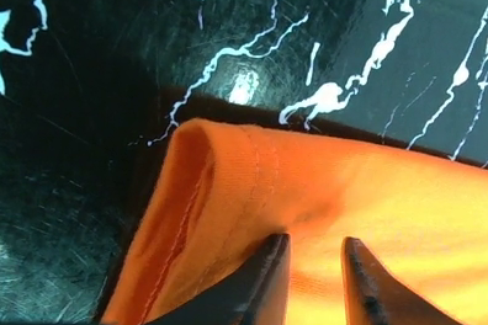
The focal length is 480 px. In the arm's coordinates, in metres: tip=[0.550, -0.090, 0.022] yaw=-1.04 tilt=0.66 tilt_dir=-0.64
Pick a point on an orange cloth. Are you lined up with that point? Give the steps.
Orange cloth: at (476, 225)
Where the gripper would land if lowered vertically: (303, 235)
Offset right in the image ~ 0.094 m
Offset up in the image ~ -0.041 m, ignoring height (the point only appears above the landing spot because of the viewpoint)
Image right, in the arm's axes = (cos(yaw), sin(yaw)) = (cos(-1.04), sin(-1.04)) = (0.506, -0.862)
Image up, in the arm's axes = (-sin(yaw), cos(yaw)) = (0.862, 0.506)
Move = offset right * image right + offset up * image up = 0.094 * (0.506, -0.862) + (-0.041) * (0.862, 0.506) = (0.012, -0.102) m
Target = tip + move = (0.550, -0.090) + (0.012, -0.102) = (0.562, -0.192) m
Length of the move = sqrt(0.012**2 + (-0.102)**2) = 0.103 m
Lined up (within 0.02 m)? 0.103 >= 0.02, so no
